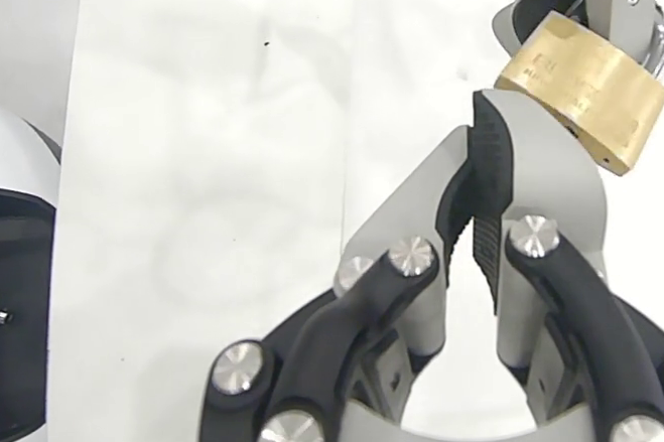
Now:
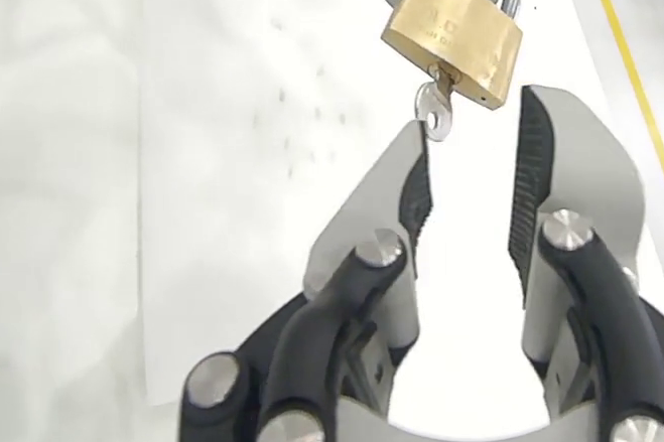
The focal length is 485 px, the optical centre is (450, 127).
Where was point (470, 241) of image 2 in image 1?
[662, 297]
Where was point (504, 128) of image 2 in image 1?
out of view
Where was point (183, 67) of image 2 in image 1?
[382, 116]
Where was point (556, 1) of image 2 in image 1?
out of view
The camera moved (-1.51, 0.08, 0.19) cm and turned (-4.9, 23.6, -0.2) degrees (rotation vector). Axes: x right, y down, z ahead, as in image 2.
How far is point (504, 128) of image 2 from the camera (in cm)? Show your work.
Match in image 1: out of view, so can't triangulate
Depth by eye ~ 40.6 cm
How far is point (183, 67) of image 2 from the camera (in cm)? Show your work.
Match in image 1: (382, 116)
Lens distortion: too large to triangulate
Depth by eye ~ 26.6 cm
